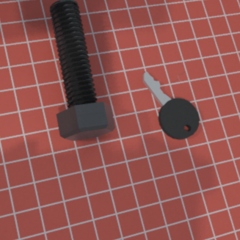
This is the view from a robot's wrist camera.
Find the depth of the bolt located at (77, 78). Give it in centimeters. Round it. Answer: 21 centimeters
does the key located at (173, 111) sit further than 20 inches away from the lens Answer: No
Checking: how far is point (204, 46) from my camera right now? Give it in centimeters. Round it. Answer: 26 centimeters
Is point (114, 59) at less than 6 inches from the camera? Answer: No
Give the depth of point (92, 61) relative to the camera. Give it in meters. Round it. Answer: 0.23 meters
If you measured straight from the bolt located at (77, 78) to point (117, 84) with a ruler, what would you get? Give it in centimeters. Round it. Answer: 3 centimeters
